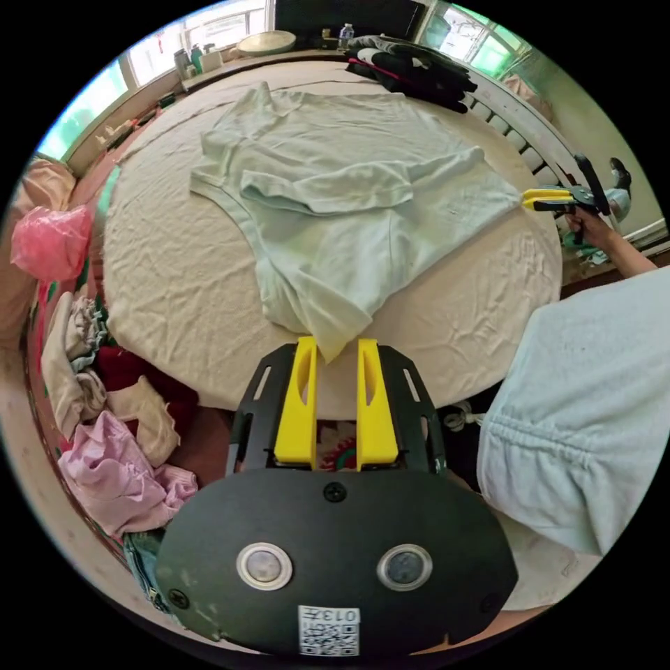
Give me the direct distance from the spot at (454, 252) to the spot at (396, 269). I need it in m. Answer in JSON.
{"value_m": 0.105}

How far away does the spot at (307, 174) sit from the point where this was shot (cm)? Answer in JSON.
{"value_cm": 19.5}

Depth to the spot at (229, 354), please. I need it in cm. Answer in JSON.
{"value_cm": 17.8}

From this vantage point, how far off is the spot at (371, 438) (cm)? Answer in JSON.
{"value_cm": 6.7}

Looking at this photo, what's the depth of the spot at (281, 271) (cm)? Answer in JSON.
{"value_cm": 17.2}

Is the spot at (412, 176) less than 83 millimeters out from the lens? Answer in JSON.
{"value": false}

